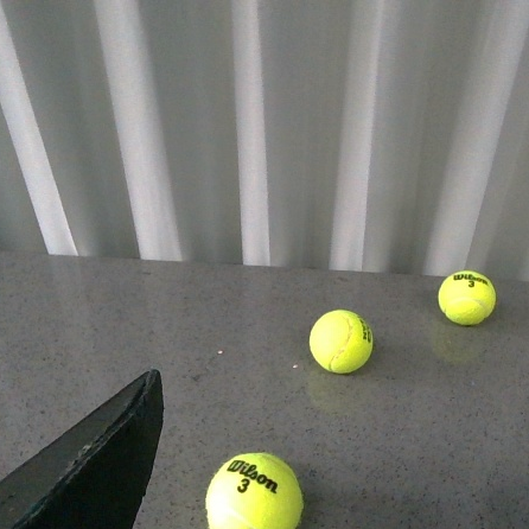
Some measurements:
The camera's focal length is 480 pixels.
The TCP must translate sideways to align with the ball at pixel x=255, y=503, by 4.4 centimetres to the left.
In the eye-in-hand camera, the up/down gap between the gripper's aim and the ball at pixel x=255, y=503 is 20.8 centimetres down.
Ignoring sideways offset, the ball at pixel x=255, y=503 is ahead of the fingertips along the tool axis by 12.2 centimetres.
